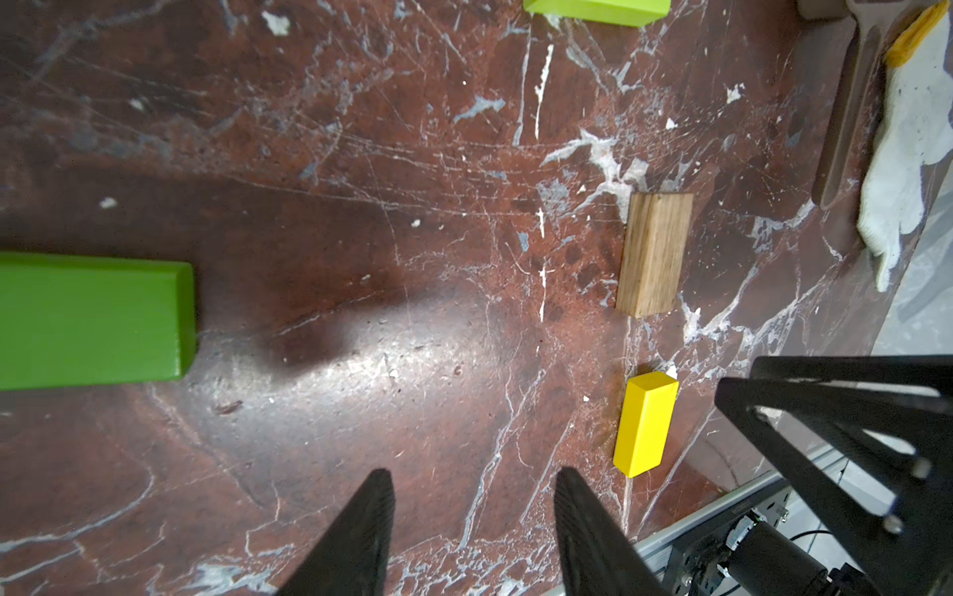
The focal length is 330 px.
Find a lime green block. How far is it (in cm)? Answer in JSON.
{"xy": [97, 319], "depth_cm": 8.3}
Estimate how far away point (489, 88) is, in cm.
12.5
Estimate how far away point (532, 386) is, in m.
0.177
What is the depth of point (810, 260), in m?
0.276
